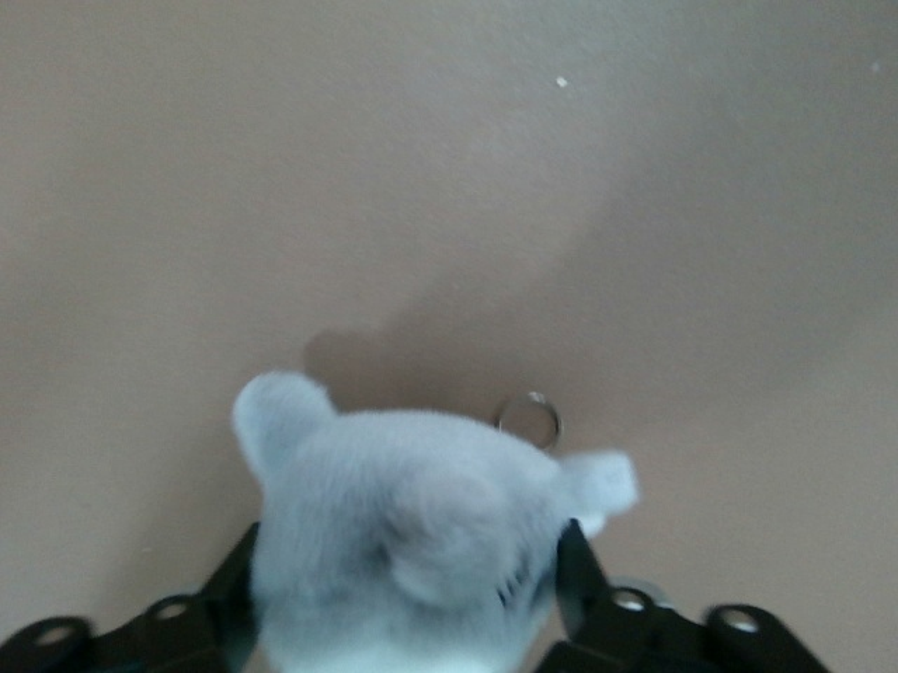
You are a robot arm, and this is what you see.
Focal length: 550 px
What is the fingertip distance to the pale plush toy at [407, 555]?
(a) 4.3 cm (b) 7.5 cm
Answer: a
